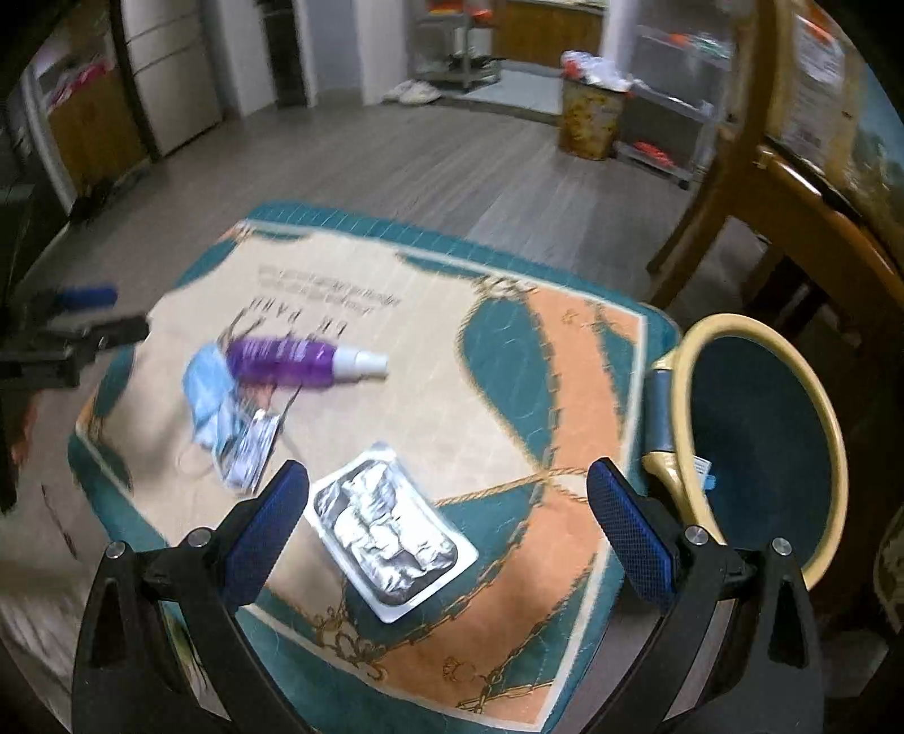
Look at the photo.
I'm about to grab the bottle. How wide is it? Tell me briefly.
=> The width across the bottle works out to 3.3 cm.
distance the bottle located at (x=261, y=360) and the silver foil blister pack located at (x=394, y=546)
Use a full sentence.
=> The bottle located at (x=261, y=360) and the silver foil blister pack located at (x=394, y=546) are 15.8 cm apart.
